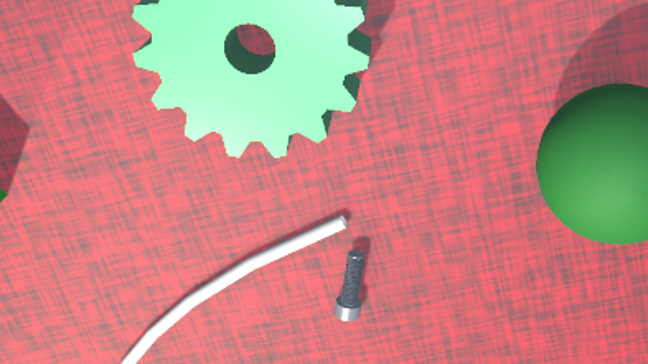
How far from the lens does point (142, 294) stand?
26.3cm

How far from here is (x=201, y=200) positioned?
24.7 centimetres

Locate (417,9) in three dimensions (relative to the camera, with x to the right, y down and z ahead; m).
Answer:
(0.024, -0.044, 0.219)

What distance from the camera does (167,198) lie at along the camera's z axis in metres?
0.248

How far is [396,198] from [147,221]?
72 mm

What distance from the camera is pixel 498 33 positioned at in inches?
8.63

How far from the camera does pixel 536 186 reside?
236 mm

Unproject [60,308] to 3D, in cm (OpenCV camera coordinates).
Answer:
(-8.1, 3.9, 26.8)

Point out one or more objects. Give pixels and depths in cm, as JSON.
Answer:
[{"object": "ball", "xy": [619, 163], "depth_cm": 19.1}, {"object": "bolt", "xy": [350, 289], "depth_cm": 24.8}, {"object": "gear", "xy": [271, 0], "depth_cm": 20.4}]

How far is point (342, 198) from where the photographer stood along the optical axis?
0.243 m

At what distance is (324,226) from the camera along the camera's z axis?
243 millimetres

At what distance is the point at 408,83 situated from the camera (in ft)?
0.745
